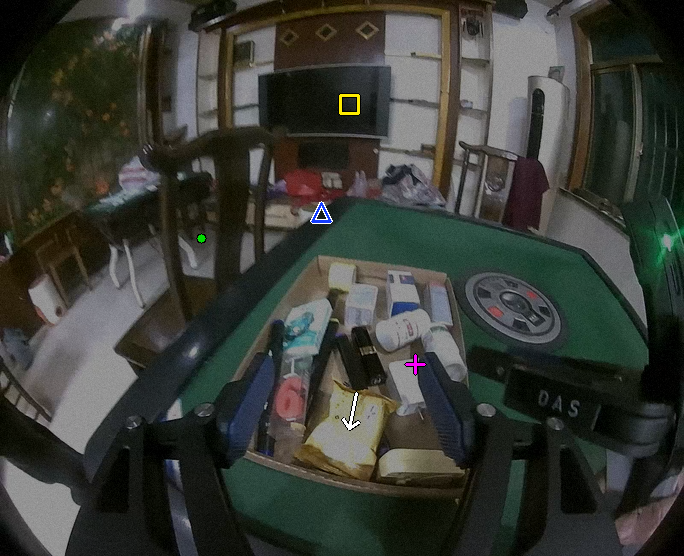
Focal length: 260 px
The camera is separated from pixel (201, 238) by 2.267 m.
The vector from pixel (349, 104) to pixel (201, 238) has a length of 1.833 m.
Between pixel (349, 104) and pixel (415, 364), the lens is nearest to pixel (415, 364).
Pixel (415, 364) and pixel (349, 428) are 0.097 m apart.
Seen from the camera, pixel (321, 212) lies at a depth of 0.666 m.
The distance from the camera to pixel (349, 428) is 0.176 m.
